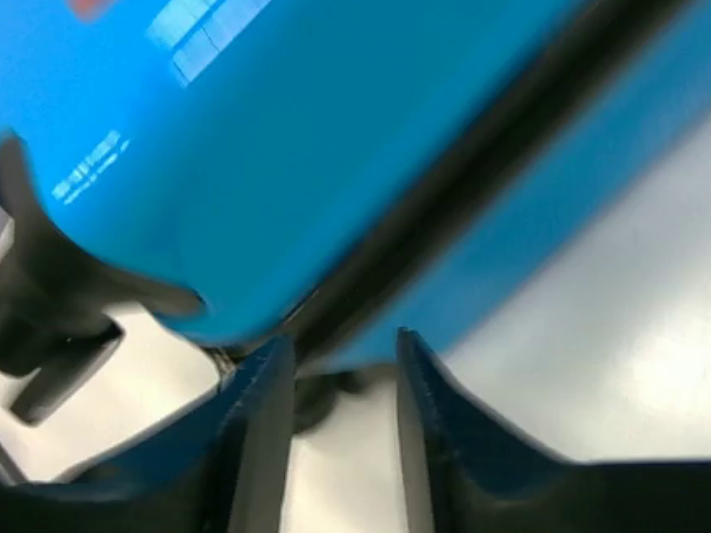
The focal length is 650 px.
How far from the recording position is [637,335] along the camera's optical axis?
30.0 centimetres

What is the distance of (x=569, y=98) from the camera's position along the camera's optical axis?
225mm

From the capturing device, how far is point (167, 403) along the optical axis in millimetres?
488

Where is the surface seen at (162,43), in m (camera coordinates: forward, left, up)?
(0.185, 0.055, 0.063)

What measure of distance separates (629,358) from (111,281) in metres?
0.228

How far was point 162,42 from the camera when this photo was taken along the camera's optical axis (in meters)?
0.185

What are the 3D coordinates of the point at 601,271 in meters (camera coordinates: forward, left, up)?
(0.319, -0.121, -0.002)

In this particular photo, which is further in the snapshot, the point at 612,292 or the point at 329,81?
the point at 612,292

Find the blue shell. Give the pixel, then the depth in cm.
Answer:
(334,76), 19.1 cm

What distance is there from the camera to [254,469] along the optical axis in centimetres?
9.0

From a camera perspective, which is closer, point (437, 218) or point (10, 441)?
point (437, 218)

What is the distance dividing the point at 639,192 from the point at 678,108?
4.7 cm

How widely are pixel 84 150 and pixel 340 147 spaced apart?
7.7 cm

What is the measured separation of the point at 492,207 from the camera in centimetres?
24.8

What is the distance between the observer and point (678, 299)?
294 mm

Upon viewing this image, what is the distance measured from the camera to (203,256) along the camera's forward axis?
21.7cm

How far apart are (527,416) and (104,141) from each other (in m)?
0.233

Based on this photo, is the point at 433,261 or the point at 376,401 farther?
the point at 376,401
